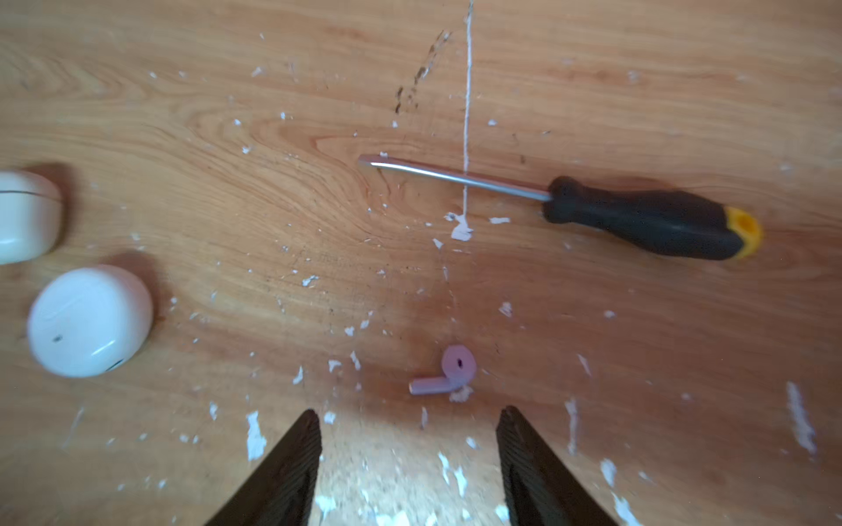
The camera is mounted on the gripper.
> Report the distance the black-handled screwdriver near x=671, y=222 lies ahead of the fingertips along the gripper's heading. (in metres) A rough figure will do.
0.06 metres
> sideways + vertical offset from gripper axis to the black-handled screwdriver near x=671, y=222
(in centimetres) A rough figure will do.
12 centimetres right / 4 centimetres up
